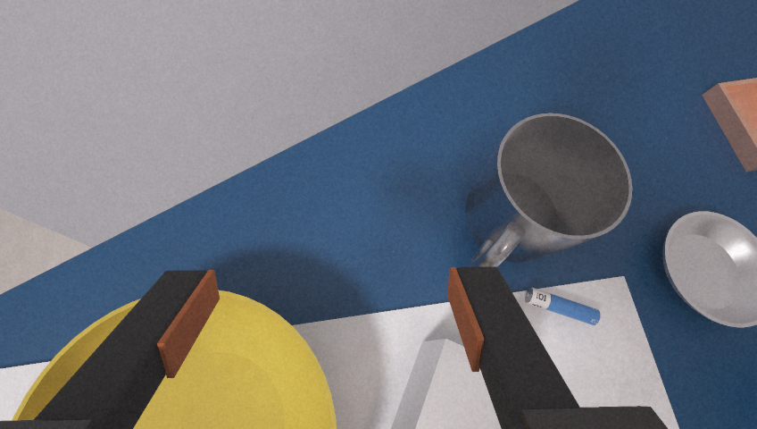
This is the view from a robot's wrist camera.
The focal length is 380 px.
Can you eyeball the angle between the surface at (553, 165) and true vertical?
4 deg

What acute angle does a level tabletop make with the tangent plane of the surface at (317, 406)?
58 deg

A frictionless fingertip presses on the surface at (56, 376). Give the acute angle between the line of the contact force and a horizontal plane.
9 deg

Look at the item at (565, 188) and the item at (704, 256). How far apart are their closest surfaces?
63 mm

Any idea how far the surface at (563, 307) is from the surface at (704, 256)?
121 mm

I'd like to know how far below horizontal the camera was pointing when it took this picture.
70 deg

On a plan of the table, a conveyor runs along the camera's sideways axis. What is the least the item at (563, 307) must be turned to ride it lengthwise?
18 deg

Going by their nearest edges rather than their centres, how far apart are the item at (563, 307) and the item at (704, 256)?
53 mm

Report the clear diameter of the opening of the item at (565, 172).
70 mm

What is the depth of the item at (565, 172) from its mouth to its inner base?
66 mm

